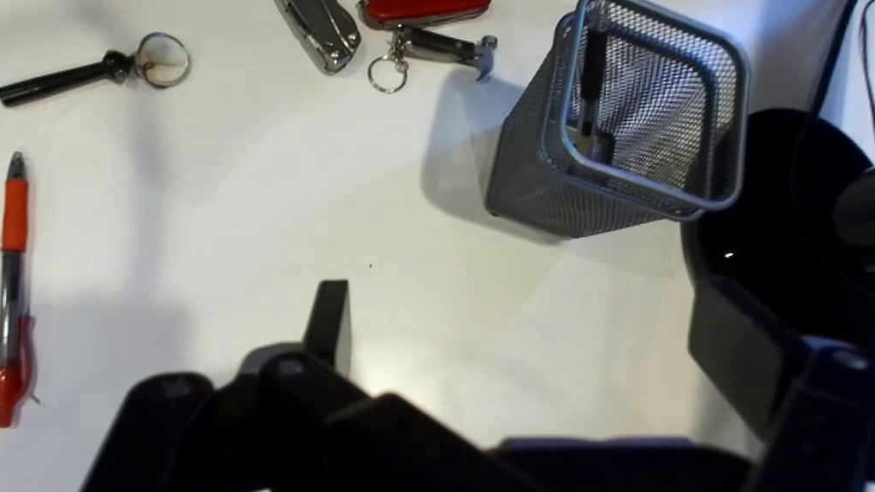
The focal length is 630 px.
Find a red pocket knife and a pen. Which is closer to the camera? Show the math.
Red pocket knife: at (442, 4), depth ≈ 42.7 cm
Pen: at (11, 372), depth ≈ 31.7 cm
Comparison: 31.7 < 42.7
Closer to the camera: pen
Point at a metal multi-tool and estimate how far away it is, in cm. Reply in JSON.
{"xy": [322, 23], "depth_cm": 39.7}
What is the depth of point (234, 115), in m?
0.390
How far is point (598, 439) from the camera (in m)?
0.403
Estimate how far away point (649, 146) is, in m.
0.369
